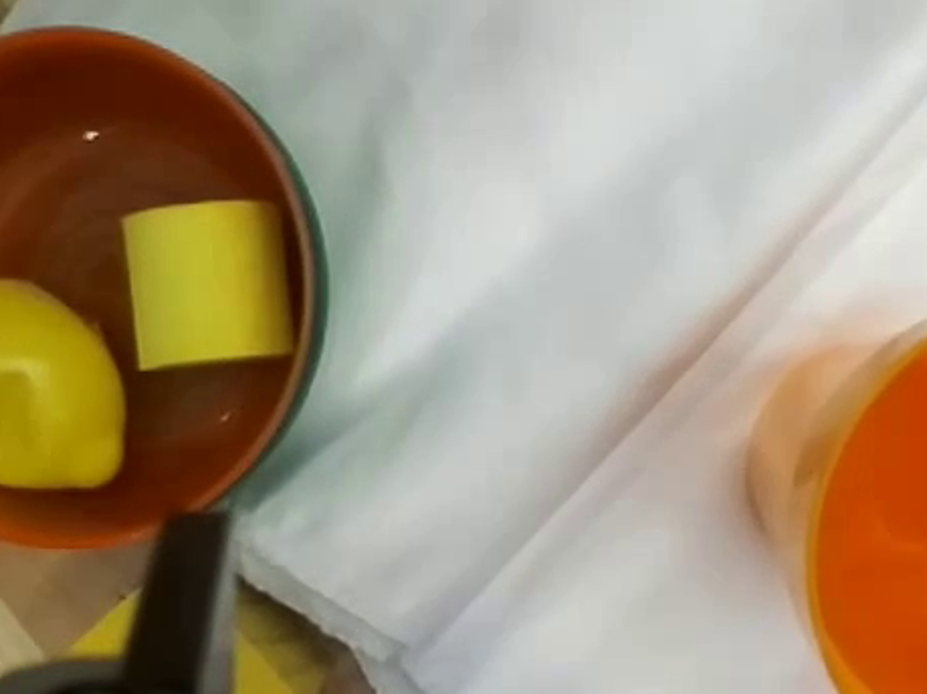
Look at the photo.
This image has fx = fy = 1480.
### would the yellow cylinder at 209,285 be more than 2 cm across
yes

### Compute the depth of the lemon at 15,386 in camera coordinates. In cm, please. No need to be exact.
34

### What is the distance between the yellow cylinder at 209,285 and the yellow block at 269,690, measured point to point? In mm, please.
98

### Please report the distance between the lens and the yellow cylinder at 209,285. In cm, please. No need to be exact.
34

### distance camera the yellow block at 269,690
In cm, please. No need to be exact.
35

